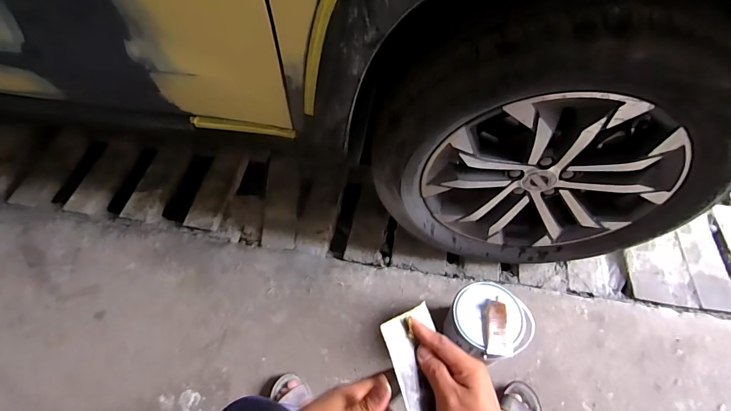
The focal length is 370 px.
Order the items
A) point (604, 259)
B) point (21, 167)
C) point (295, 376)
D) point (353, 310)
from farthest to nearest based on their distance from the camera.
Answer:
point (21, 167) > point (604, 259) > point (353, 310) > point (295, 376)

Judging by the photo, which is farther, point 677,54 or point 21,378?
point 21,378

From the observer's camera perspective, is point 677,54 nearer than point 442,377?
No

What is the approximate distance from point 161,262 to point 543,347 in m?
1.096

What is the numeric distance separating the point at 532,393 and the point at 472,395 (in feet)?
2.115

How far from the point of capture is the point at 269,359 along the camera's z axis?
95.0cm

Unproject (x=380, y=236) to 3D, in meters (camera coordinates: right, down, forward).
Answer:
(0.051, 0.101, 1.223)

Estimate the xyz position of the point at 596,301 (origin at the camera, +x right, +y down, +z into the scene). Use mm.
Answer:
(643, 267, 1039)

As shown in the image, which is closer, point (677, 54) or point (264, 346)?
point (677, 54)

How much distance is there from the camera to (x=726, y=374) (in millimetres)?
928

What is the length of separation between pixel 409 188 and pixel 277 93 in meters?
0.356

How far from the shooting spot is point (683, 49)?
547mm

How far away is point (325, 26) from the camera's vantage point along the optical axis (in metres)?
0.559

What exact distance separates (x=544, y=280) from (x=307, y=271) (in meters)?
0.688

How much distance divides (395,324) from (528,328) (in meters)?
0.560

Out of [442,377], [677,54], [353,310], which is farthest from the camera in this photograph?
[353,310]

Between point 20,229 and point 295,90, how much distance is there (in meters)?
1.131

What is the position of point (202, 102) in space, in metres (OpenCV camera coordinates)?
(-0.323, -0.204, 0.736)

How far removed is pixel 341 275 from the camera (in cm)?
105.8

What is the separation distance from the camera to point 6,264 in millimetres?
1119

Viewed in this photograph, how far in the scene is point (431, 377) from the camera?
380 millimetres

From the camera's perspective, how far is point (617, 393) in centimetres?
89.2

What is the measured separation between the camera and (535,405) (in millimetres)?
849
